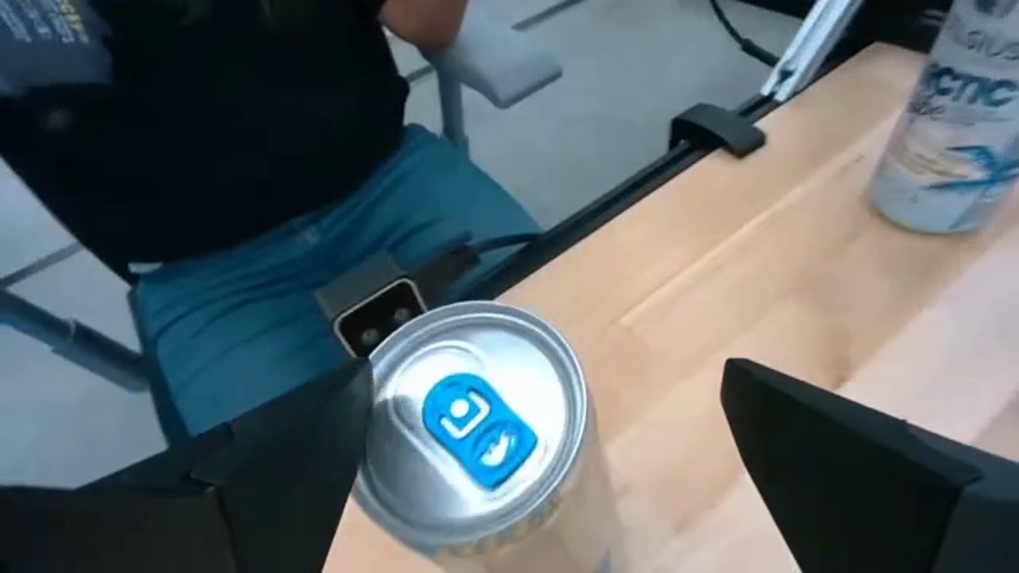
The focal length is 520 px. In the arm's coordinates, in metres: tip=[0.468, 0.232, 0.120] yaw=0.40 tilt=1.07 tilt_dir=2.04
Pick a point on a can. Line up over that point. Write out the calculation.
Can: at (465, 428)
Going straight down, the gripper lands at: (556, 377)
Gap right in the image ≈ -0.017 m
Gap up in the image ≈ -0.012 m
Image right, in the arm's axes = (cos(yaw), sin(yaw)) = (cos(0.40), sin(0.40)) = (0.921, 0.389)
Image up, in the arm's axes = (-sin(yaw), cos(yaw)) = (-0.389, 0.921)
Move = gap right × image right + gap up × image up = -0.017 × (0.921, 0.389) + (-0.012) × (-0.389, 0.921) = (-0.011, -0.018) m
Goal = tip + move = (0.468, 0.232) + (-0.011, -0.018) = (0.457, 0.214) m
Distance to move = √((-0.011)² + (-0.018)²) = 0.021 m
Lined up already (within 0.02 m)? 0.021 ≥ 0.02, so no
